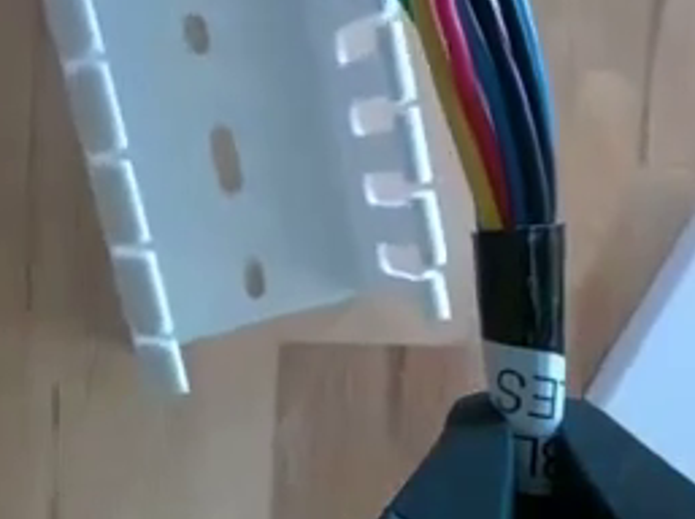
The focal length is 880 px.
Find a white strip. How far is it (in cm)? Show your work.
Location: (525, 371)
Edge pixels: (524, 350), (524, 490)
Apparent size = 490 - 350 = 140 px
Actual size ~ 1.4 cm
Distance from the camera = focal length * actual size / apparent size = 880 * 1.4 / 140 = 8.8 cm
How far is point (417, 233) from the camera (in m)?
0.201
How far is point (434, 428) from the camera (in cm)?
21.0
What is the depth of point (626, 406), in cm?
22.3
